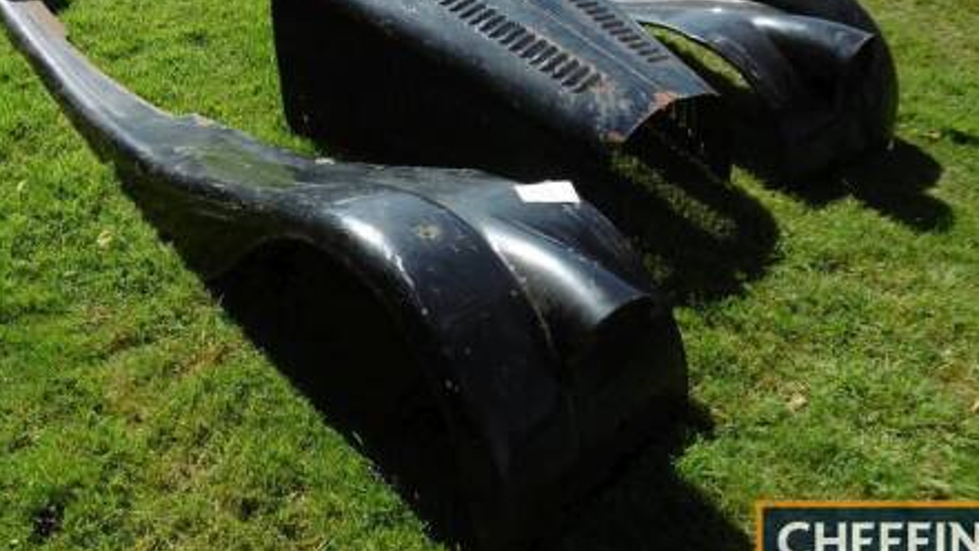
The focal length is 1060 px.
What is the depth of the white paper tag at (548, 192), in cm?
341.8
